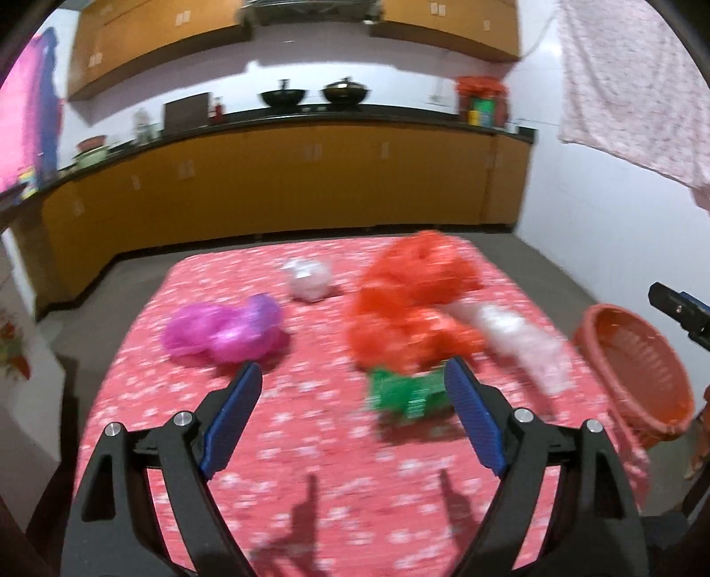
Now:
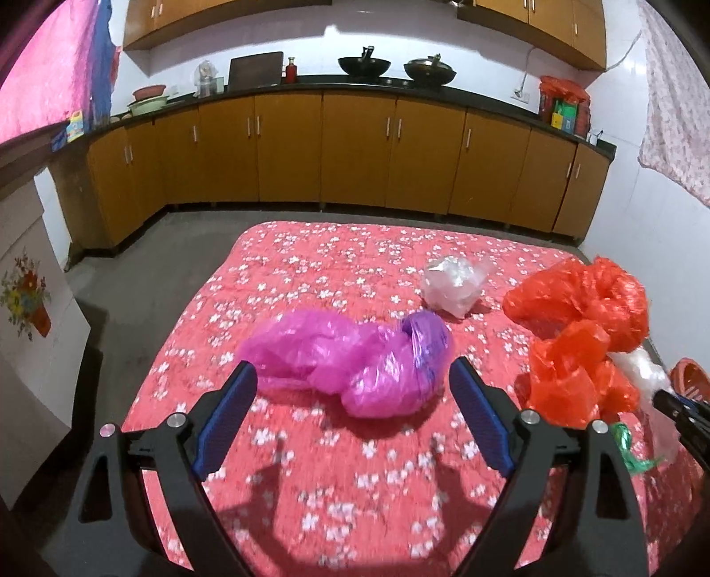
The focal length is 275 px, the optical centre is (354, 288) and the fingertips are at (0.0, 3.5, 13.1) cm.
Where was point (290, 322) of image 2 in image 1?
[183, 311]
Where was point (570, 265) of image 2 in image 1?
[401, 243]
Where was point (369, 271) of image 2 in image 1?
[257, 279]
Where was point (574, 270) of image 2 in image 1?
[401, 246]
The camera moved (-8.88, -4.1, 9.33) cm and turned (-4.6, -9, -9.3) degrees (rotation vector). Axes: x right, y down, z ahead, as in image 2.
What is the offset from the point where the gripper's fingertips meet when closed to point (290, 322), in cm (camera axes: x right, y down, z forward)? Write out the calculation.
Same point in image 1: (183, 311)
Lens distortion: large, but it has little effect on this depth
With the camera's turn undone = (183, 311) rotated by (4.6, 9, 9.3) degrees = (238, 266)
Parallax in y = 266 - 322 = -56 px
Pixels from centre = 266 - 288 = -22 px
Depth = (focal length * move down - pixels from centre * move ahead) / parallax = (275 * (-4.1) - (-22) * 9.33) / (-56) = (-1127.5 - (-205.26)) / (-56) = -922.24 / (-56) = 16.5 cm
Right of the camera = (x - centre x) * depth / focal length = (290 - 354) * 16.5 / 275 = -3.8 cm
Down from the camera = (y - centre y) * depth / focal length = (322 - 288) * 16.5 / 275 = 2.0 cm
Offset = (right, down, depth) - fingertips = (-3.8, 2.0, 16.5) - (0.0, 3.5, 13.1) = (-3.8, -1.5, 3.4) cm
Is that point where the fingertips would close? no
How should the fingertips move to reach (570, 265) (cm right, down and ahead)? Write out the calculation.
Same point in image 1: (401, 243)
Lens distortion: too large to triangulate
Depth by eye ~ 19.2 cm
Right of the camera ~ 19.7 cm
Down from the camera ~ -2.1 cm
Offset = (right, down, depth) - fingertips = (19.7, -2.1, 19.2) - (0.0, 3.5, 13.1) = (19.7, -5.6, 6.1) cm
Is that point where the fingertips would close? no
